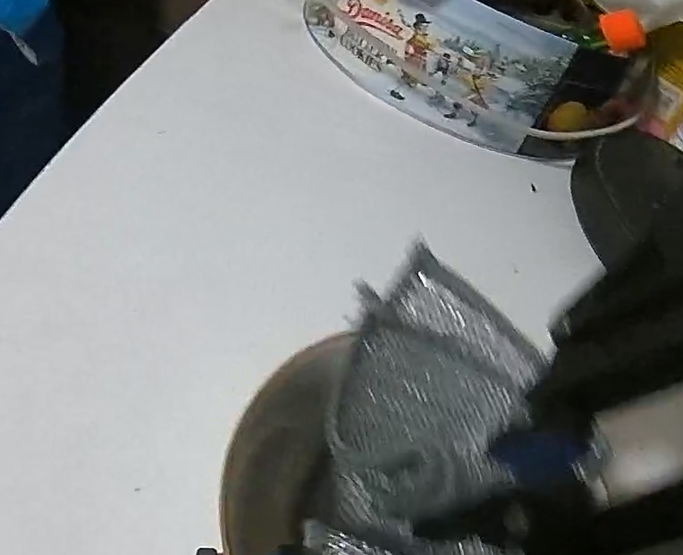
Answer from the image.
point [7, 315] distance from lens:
22.6 cm
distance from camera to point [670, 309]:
15.0 cm
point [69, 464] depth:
19.9 cm
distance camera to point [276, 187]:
31.0 cm
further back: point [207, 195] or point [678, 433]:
point [207, 195]
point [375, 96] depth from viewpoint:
38.5 cm
